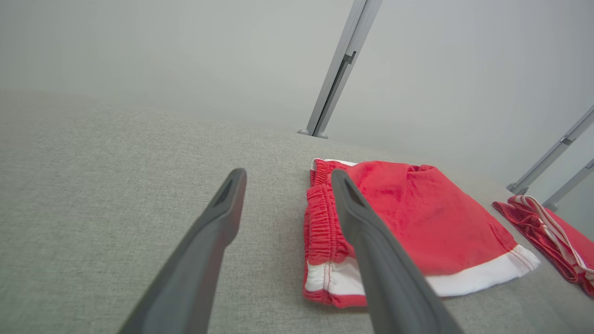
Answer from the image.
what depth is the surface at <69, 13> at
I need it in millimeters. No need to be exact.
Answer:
500 mm
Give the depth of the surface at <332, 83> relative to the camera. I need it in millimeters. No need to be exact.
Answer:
686 mm
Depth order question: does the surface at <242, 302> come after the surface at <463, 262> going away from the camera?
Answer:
nope
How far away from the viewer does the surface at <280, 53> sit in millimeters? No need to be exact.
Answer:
614 mm
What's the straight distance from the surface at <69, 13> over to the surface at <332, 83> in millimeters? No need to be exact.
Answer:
670 mm
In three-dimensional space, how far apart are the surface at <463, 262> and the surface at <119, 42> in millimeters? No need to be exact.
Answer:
793 mm
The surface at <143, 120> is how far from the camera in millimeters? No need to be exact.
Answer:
323 mm
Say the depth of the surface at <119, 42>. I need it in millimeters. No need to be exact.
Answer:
548 mm
